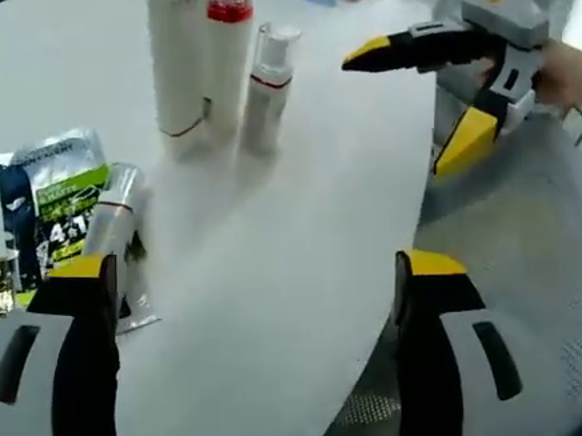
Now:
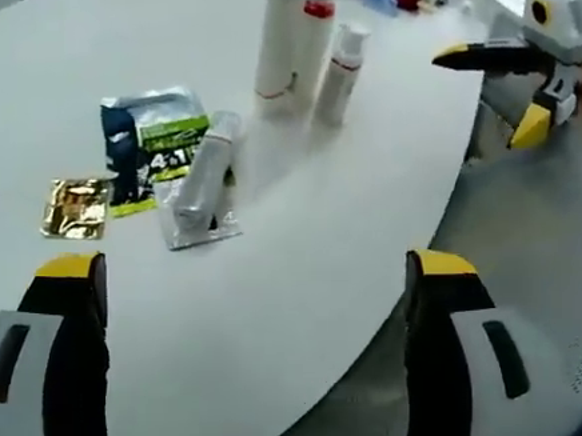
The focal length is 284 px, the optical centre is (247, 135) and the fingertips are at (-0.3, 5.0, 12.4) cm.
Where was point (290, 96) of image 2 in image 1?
[206, 127]
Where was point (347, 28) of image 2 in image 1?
[268, 33]
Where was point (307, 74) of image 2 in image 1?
[224, 96]
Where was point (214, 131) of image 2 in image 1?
[108, 194]
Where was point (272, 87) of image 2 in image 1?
[180, 122]
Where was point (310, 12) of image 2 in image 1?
[217, 18]
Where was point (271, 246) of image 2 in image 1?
[198, 329]
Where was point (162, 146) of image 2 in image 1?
[59, 212]
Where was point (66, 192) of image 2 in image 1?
out of view
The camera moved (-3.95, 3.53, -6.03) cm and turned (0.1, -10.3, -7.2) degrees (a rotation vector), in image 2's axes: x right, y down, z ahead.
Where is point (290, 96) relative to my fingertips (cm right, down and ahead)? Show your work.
In image 1: (206, 127)
Lens distortion: small
Corrected for the turn = (206, 127) rotated by (-0.1, 10.3, 7.2) degrees = (258, 126)
Disparity in x = 258 - 290 = -32 px
Pixels from centre = 258 - 247 = 11 px
Depth = (focal length · move right - pixels from centre · move ahead) / disparity = (284 · (-3.95) - 11 · (-6.03)) / (-32) = (-1121.8 - (-66.33)) / (-32) = -1055.47 / (-32) = 33.0 cm
Right of the camera = (x - centre x) · depth / focal length = (290 - 247) · 33.0 / 284 = 5.0 cm
Down from the camera = (y - centre y) · depth / focal length = (96 - 135) · 33.0 / 284 = -4.5 cm
From the fingertips = (right, down, depth) - fingertips = (5.0, -4.5, 33.0) - (-0.3, 5.0, 12.4) = (5.3, -9.5, 20.6) cm
Would the fingertips close on that exact spot? no
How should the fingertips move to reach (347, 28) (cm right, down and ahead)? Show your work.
In image 1: (268, 33)
Lens distortion: too large to triangulate
Depth by eye ≈ 25.1 cm
Right of the camera ≈ 9.8 cm
Down from the camera ≈ -10.5 cm
From the fingertips = (right, down, depth) - fingertips = (9.8, -10.5, 25.1) - (-0.3, 5.0, 12.4) = (10.1, -15.5, 12.7) cm
Would the fingertips close on that exact spot? no
